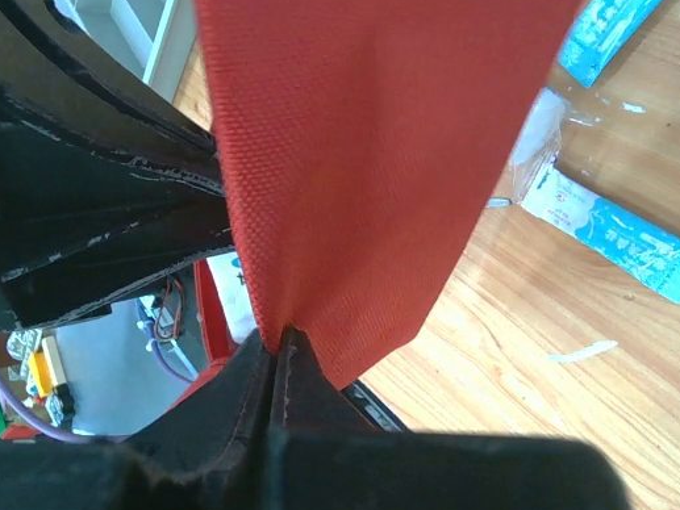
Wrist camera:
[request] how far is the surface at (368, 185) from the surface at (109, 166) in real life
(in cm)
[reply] about 5.6 cm
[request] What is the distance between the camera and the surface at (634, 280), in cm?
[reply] about 24.2 cm
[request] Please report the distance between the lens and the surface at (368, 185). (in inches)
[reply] about 4.8 in
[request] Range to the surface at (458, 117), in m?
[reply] about 0.132 m
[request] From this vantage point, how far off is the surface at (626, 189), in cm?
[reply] about 23.9 cm
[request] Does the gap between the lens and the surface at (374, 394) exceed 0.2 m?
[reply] yes
